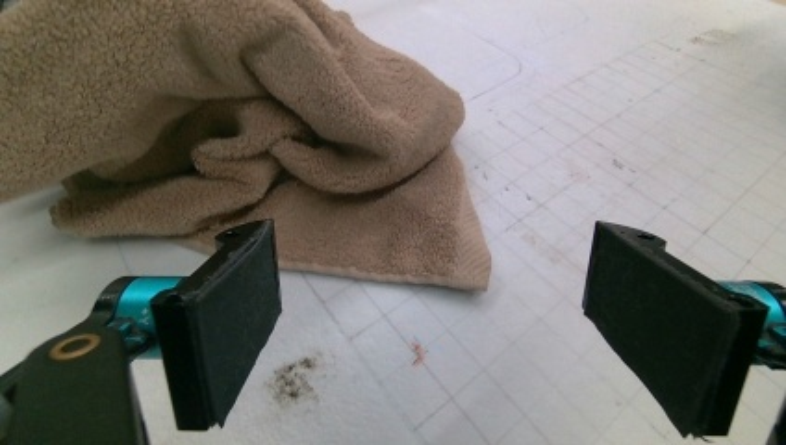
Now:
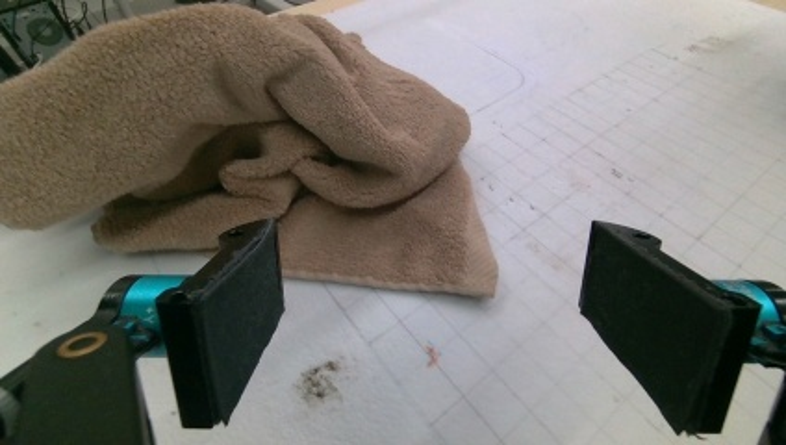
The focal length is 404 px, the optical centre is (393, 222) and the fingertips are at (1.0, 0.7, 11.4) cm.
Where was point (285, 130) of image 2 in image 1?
[263, 107]
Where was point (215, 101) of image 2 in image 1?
[183, 68]
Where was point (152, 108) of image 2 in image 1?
[109, 72]
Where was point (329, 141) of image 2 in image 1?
[310, 119]
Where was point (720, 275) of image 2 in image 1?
[728, 271]
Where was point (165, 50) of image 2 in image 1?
[124, 7]
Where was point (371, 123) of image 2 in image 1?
[356, 100]
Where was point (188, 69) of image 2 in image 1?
[149, 30]
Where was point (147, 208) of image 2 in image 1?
[112, 190]
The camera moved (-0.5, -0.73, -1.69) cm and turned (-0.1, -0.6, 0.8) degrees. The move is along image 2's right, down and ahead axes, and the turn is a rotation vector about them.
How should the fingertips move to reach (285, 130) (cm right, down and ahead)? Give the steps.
In image 1: (263, 107)
Lens distortion: small
Corrected for the turn = (263, 107) rotated by (0.1, 0.6, -0.8) degrees = (266, 108)
Parallax in y = 108 − 130 = -22 px
Pixels from centre = 108 − 222 = -114 px
Depth = (focal length × move down − pixels from centre × move ahead) ÷ parallax = (404 × (-0.73) − (-114) × (-1.69)) ÷ (-22) = (-294.92 − 192.66) ÷ (-22) = -487.58 ÷ (-22) = 22.2 cm
Right of the camera = (x − centre x) × depth ÷ focal length = (285 − 393) × 22.2 ÷ 404 = -5.9 cm
Down from the camera = (y − centre y) × depth ÷ focal length = (130 − 222) × 22.2 ÷ 404 = -5.1 cm
Offset = (right, down, depth) − fingertips = (-5.9, -5.1, 22.2) − (1.0, 0.7, 11.4) = (-6.9, -5.8, 10.8) cm
Would the fingertips close on that exact spot? no
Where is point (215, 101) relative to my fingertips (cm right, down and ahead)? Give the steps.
In image 1: (183, 68)
Lens distortion: small
Corrected for the turn = (183, 68) rotated by (0.1, 0.6, -0.8) degrees = (186, 71)
Parallax in y = 71 − 101 = -30 px
Pixels from centre = 71 − 222 = -151 px
Depth = (focal length × move down − pixels from centre × move ahead) ÷ parallax = (404 × (-0.73) − (-151) × (-1.69)) ÷ (-30) = (-294.92 − 255.19) ÷ (-30) = -550.11 ÷ (-30) = 18.3 cm
Right of the camera = (x − centre x) × depth ÷ focal length = (215 − 393) × 18.3 ÷ 404 = -8.1 cm
Down from the camera = (y − centre y) × depth ÷ focal length = (101 − 222) × 18.3 ÷ 404 = -5.5 cm
Offset = (right, down, depth) − fingertips = (-8.1, -5.5, 18.3) − (1.0, 0.7, 11.4) = (-9.1, -6.2, 6.9) cm
Would the fingertips close on that exact spot? no
